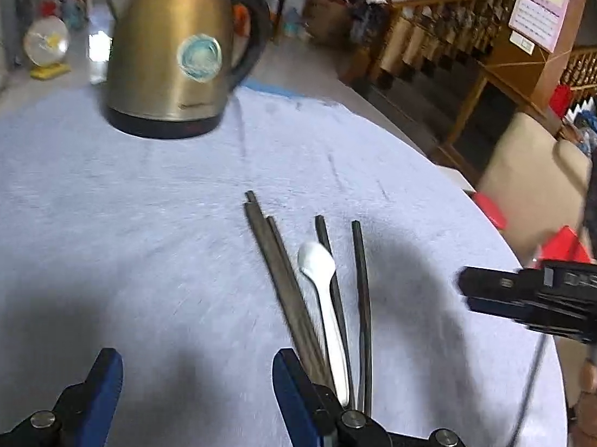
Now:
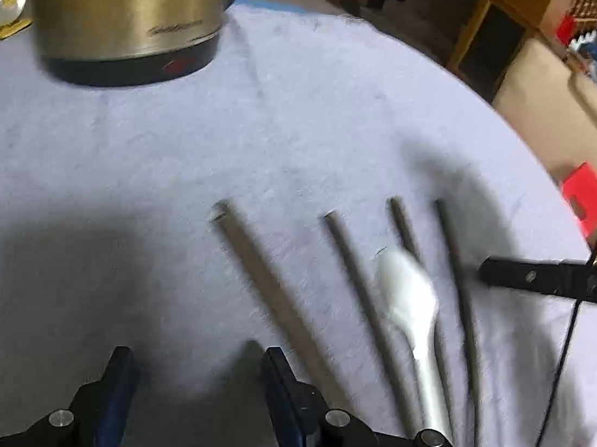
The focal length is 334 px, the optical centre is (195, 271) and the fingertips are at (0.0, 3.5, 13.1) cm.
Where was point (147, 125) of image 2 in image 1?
[173, 162]
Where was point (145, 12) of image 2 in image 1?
[178, 93]
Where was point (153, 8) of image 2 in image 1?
[183, 91]
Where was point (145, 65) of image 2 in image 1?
[174, 126]
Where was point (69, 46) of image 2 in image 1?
[126, 105]
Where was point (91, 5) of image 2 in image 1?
[145, 81]
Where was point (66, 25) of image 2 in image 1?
[125, 90]
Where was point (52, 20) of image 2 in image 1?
[116, 84]
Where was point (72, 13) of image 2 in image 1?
[132, 84]
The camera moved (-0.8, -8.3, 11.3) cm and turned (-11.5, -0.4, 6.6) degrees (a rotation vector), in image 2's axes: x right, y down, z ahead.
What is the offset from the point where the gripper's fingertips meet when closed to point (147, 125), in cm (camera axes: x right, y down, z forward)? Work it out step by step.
Same point in image 1: (173, 162)
Lens distortion: too large to triangulate
Depth by eye ≈ 18.7 cm
Right of the camera ≈ -2.9 cm
Down from the camera ≈ -8.8 cm
Offset = (right, down, depth) − fingertips = (-2.9, -8.8, 18.7) − (0.0, 3.5, 13.1) = (-2.9, -12.3, 5.6) cm
Between the fingers? no
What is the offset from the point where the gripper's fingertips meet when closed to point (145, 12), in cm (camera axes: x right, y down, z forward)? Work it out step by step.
Same point in image 1: (178, 93)
Lens distortion: too large to triangulate
Depth by eye ≈ 15.9 cm
Right of the camera ≈ -3.1 cm
Down from the camera ≈ -16.1 cm
Offset = (right, down, depth) − fingertips = (-3.1, -16.1, 15.9) − (0.0, 3.5, 13.1) = (-3.1, -19.6, 2.8) cm
Between the fingers? no
